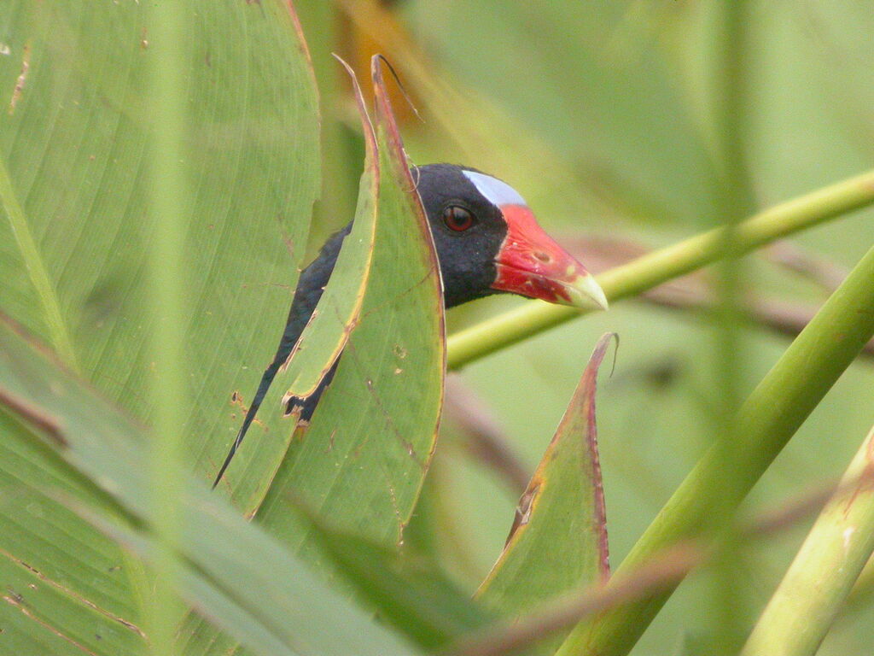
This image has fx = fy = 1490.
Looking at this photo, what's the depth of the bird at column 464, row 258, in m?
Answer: 0.377 m
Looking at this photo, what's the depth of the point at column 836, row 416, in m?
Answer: 0.378 m
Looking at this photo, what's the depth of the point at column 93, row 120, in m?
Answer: 0.226 m
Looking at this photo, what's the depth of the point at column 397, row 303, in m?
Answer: 0.222 m
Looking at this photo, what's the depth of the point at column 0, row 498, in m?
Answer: 0.221 m
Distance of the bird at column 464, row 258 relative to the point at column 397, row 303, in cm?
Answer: 15.6 cm
